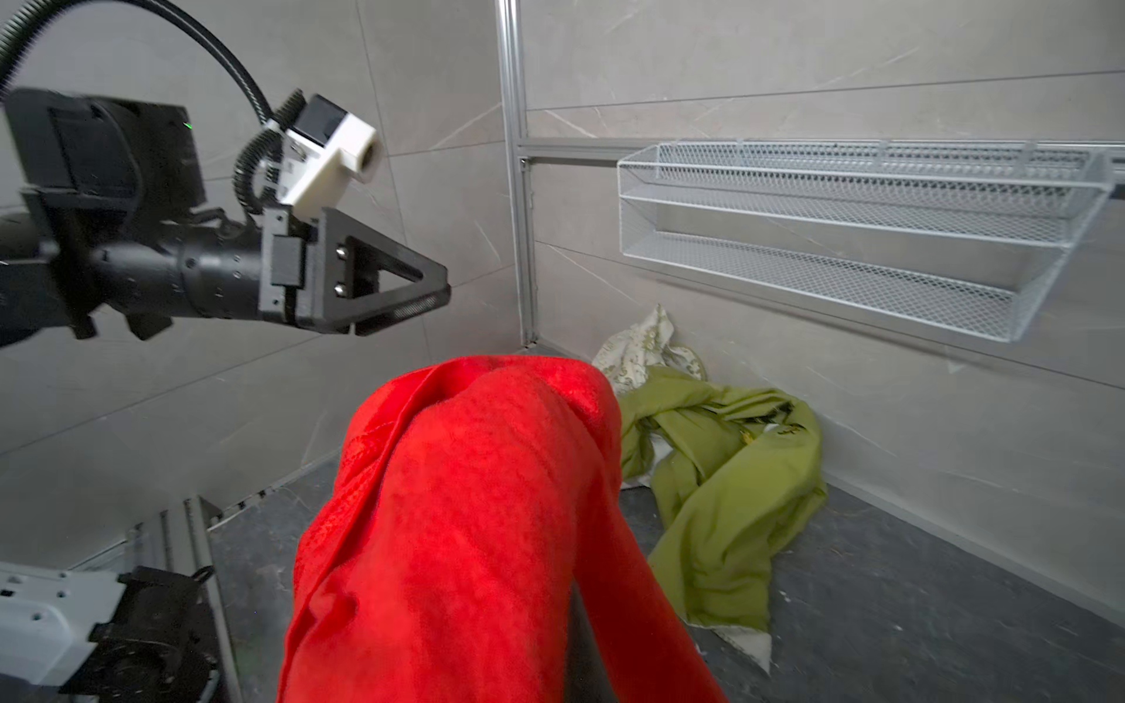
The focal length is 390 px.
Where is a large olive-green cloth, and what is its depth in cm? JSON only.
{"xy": [736, 481], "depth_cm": 44.8}
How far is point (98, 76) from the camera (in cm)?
44.8
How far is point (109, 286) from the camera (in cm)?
24.0
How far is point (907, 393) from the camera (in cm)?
51.8
